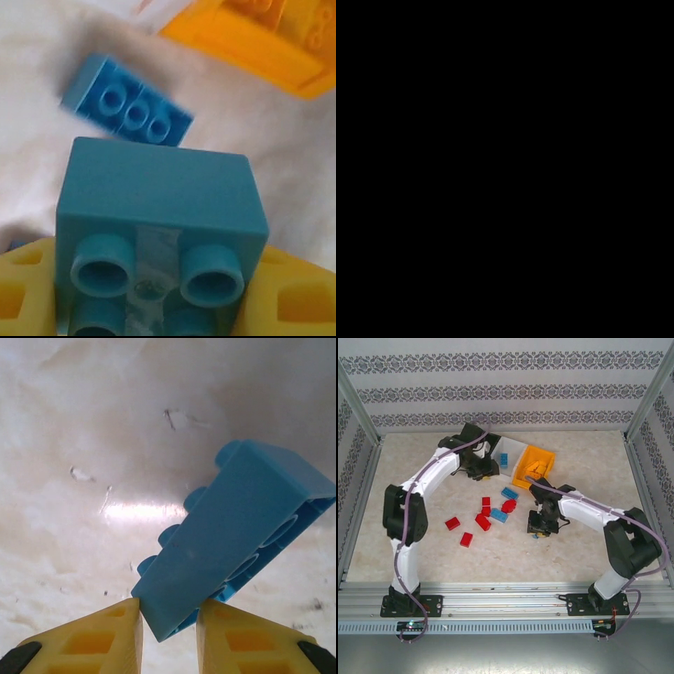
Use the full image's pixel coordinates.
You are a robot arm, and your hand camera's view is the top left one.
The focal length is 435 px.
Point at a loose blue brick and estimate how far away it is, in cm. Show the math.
Location: (127, 102)
Endpoints: (74, 75), (182, 137)
Apparent span = √((182 - 74)² + (137 - 75)²) = 125 px
Physical span ≈ 6.6 cm
Distance from the camera = focal length × physical span / apparent span = 435 × 6.6 / 125 = 23.0 cm
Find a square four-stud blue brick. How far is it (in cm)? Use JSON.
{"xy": [160, 206], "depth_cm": 6.6}
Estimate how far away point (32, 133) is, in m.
0.216
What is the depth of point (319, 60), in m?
0.250
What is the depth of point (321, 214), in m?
0.351
